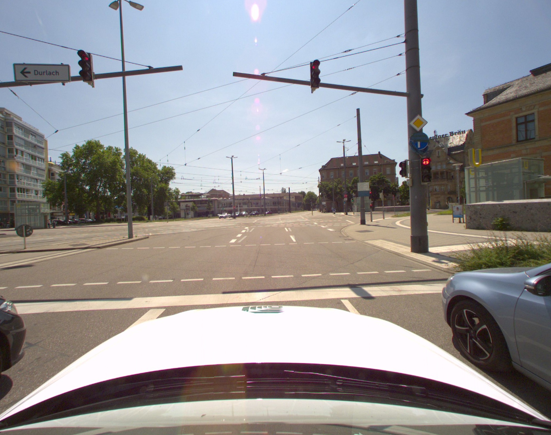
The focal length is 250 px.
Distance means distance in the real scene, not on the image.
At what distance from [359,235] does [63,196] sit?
6315 cm

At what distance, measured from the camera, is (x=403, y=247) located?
32.8 feet

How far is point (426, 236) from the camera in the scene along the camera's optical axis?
12.6m

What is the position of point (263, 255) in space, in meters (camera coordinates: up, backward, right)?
(-1.31, -8.69, -0.45)

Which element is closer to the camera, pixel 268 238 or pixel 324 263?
pixel 324 263

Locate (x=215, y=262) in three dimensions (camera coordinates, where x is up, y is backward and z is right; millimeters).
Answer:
(-1371, -7599, -1873)

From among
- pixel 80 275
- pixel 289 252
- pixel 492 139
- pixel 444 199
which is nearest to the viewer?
pixel 80 275

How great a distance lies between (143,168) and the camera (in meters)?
67.4

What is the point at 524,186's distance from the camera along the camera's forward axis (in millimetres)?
18284

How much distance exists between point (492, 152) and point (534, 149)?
2949 millimetres

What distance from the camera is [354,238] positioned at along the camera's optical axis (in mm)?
13739

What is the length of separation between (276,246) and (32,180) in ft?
236

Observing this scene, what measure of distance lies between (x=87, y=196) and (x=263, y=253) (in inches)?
2523

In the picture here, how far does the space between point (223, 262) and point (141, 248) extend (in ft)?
18.3

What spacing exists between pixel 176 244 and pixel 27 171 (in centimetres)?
6598

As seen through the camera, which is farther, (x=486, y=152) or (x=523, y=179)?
(x=486, y=152)

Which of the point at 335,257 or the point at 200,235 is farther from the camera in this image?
the point at 200,235

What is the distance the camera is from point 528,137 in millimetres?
28707

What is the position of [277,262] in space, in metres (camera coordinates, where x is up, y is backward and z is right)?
(-1.32, -7.45, 0.03)

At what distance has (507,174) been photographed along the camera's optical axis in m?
19.0

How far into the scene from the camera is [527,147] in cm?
2481

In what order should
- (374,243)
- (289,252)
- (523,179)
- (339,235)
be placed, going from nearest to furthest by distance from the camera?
(289,252), (374,243), (339,235), (523,179)

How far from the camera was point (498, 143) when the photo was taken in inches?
1045
